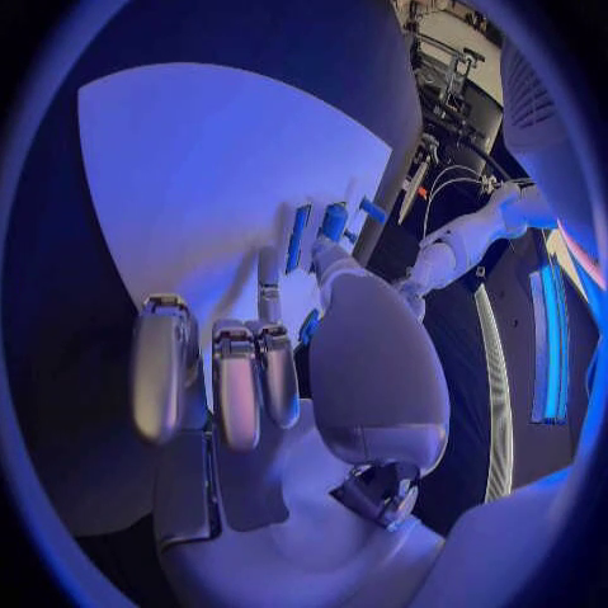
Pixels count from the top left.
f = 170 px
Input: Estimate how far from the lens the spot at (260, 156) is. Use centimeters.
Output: 8.5
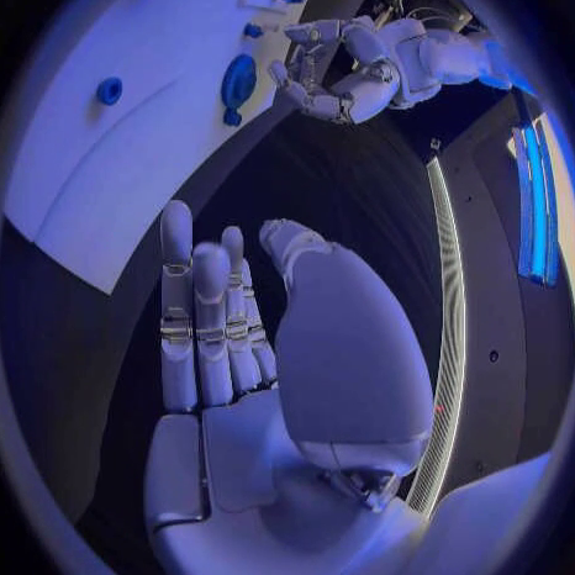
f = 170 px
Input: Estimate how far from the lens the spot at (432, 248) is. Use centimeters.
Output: 137.2
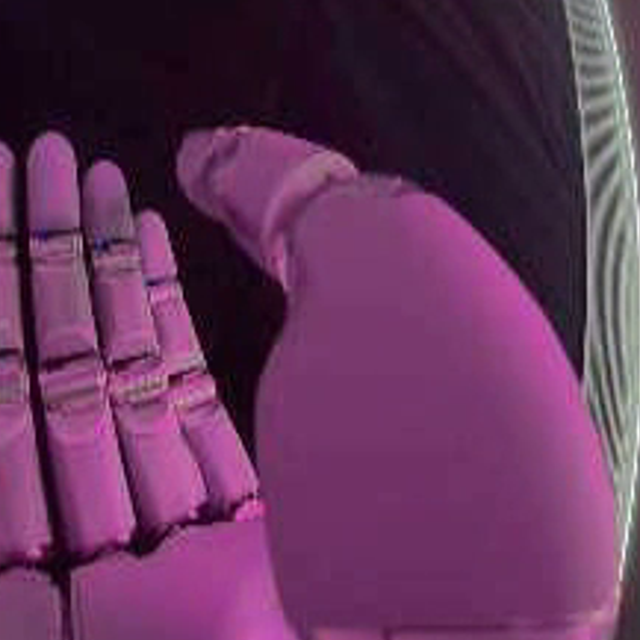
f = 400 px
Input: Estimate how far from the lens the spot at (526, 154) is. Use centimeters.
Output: 126.3
